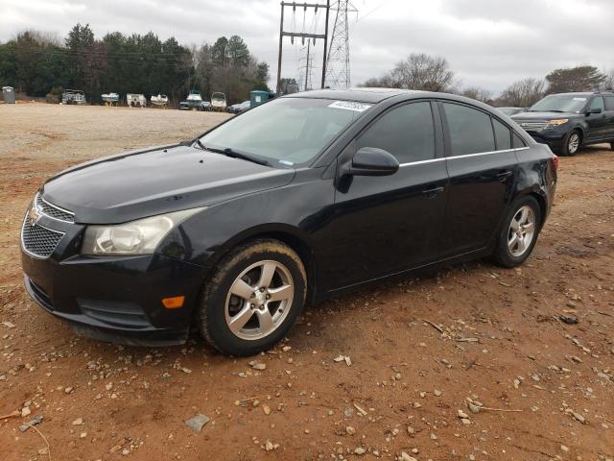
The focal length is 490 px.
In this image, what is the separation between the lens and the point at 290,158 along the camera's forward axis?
3322mm

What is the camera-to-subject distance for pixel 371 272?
11.5 ft

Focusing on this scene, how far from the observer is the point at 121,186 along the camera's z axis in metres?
2.84

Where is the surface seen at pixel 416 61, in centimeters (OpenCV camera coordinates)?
(1366, -2094, 6150)

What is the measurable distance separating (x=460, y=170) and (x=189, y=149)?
2136mm

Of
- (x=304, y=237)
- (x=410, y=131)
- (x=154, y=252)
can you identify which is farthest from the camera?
(x=410, y=131)

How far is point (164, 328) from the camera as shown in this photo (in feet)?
8.72

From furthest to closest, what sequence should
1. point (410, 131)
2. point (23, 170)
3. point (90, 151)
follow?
point (90, 151)
point (23, 170)
point (410, 131)

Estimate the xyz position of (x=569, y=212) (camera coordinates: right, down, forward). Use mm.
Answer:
(3741, -253, 7051)

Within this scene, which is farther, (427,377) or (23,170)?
(23,170)

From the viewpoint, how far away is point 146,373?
2.81m

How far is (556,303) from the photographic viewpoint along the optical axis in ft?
13.4

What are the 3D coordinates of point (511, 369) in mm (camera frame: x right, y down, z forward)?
(1281, 867, 3094)

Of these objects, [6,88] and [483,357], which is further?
[6,88]

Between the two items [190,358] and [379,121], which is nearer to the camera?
[190,358]

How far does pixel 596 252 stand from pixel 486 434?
12.2 feet

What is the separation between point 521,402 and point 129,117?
2672 centimetres

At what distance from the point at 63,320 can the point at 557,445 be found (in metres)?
2.65

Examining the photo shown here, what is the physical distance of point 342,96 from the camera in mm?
3922

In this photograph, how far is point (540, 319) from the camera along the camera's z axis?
12.4 feet

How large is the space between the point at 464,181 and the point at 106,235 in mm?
2699

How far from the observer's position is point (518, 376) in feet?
9.93

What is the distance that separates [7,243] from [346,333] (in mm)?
3499
